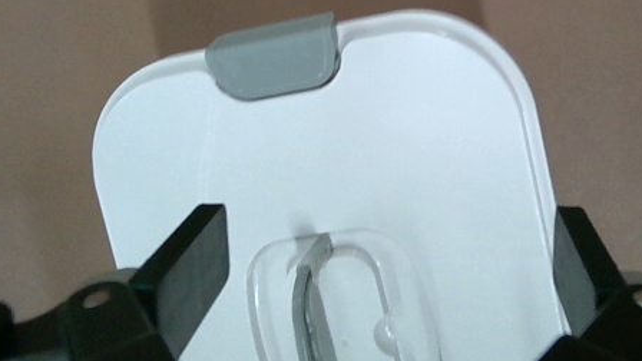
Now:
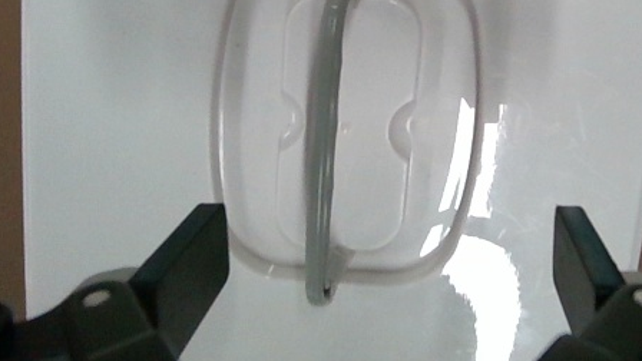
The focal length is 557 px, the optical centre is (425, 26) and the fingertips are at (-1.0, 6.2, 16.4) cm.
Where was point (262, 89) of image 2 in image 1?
[285, 331]
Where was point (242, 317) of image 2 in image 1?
out of view
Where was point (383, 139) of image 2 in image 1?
[372, 346]
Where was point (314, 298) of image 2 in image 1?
out of view
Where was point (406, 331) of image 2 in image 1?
out of view
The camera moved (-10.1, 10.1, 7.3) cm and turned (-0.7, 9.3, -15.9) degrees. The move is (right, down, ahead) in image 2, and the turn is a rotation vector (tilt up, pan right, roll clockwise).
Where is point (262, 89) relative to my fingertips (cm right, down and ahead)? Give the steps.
Same point in image 1: (285, 331)
Lens distortion: small
Corrected for the turn = (285, 331) rotated by (0.7, -9.3, 15.9) degrees = (102, 277)
Disparity in y = 277 - 89 = 188 px
Pixels from centre = 277 - 26 = 251 px
Depth = (focal length * move down - pixels from centre * move ahead) / disparity = (557 * 10.1 - 251 * 7.3) / 188 = (5625.7 - 1832.3) / 188 = 3793.4 / 188 = 20.2 cm
Right of the camera = (x - centre x) * depth / focal length = (262 - 425) * 20.2 / 557 = -5.9 cm
Down from the camera = (y - centre y) * depth / focal length = (89 - 26) * 20.2 / 557 = 2.3 cm
From the fingertips = (right, down, depth) - fingertips = (-5.9, 2.3, 20.2) - (-1.0, 6.2, 16.4) = (-4.9, -3.9, 3.8) cm
Would the fingertips close on that exact spot? no
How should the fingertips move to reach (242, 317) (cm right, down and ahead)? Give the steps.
Same point in image 1: out of view, so can't triangulate
Depth by eye ~ 21.7 cm
Right of the camera ~ -7.2 cm
Down from the camera ~ 11.5 cm
From the fingertips = (right, down, depth) - fingertips = (-7.2, 11.5, 21.7) - (-1.0, 6.2, 16.4) = (-6.2, 5.3, 5.3) cm
Would the fingertips close on that exact spot? no
